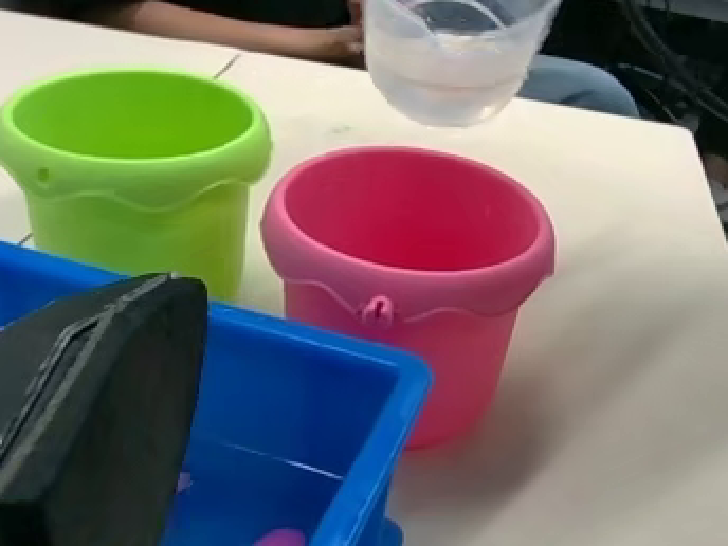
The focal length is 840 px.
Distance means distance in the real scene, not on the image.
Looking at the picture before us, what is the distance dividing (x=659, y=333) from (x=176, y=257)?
240 mm

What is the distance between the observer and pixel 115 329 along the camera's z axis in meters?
0.076

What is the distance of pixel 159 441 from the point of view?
8.4cm

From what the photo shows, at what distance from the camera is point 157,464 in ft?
0.277

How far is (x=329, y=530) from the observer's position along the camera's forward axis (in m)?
0.206

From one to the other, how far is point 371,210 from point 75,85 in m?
0.153

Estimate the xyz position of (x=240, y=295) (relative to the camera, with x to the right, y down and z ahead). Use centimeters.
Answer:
(-6.1, 1.1, 41.9)

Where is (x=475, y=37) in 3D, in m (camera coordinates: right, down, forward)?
(0.045, -0.097, 0.338)

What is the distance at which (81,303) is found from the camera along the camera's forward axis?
82 millimetres

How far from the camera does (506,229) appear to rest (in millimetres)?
341

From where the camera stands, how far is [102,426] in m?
0.069

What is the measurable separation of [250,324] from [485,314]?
82 millimetres

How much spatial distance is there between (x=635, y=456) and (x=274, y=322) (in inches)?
6.81

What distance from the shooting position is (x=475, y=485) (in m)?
0.327

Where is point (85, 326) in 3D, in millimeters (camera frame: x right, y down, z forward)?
(-25, 5, 77)

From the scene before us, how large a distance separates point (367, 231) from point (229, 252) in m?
0.065

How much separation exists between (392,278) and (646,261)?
0.247 meters

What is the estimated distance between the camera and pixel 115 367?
7.2 cm
